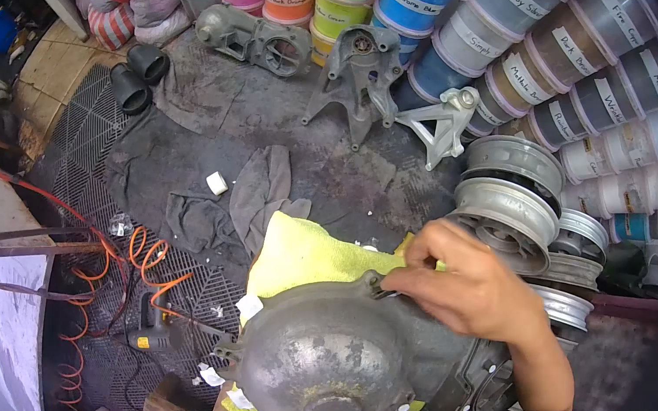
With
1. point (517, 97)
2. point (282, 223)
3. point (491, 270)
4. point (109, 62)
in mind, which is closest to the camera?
point (491, 270)

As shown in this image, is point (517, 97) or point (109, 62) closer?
point (517, 97)

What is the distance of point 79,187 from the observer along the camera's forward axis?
25.06 inches

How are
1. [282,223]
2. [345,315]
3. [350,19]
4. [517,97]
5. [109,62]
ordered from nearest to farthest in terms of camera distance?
[345,315]
[282,223]
[517,97]
[350,19]
[109,62]

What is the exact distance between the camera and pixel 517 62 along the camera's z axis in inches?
16.65

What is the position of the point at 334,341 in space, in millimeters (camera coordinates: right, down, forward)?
(6, 99, 180)

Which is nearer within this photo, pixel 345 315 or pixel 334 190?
pixel 345 315

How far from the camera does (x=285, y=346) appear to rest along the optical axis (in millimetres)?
179

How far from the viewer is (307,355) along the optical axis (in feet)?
0.569

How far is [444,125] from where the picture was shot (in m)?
0.675

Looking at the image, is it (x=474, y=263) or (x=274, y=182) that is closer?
(x=474, y=263)

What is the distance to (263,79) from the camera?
0.786 metres

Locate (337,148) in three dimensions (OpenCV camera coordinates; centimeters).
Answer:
(2.5, -16.9, 79.0)

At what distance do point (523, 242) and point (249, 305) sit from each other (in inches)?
28.21

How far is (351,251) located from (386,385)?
0.139 metres

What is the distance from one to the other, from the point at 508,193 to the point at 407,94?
446mm

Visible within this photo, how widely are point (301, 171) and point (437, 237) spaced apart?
630 mm

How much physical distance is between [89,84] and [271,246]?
1.146 metres

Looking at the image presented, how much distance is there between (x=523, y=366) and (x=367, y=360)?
0.176 metres

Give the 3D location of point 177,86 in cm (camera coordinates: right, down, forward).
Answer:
(-49.2, -40.5, 72.4)

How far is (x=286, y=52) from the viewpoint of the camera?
702mm

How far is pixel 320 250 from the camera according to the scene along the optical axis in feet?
0.814

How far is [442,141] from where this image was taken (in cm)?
71.3
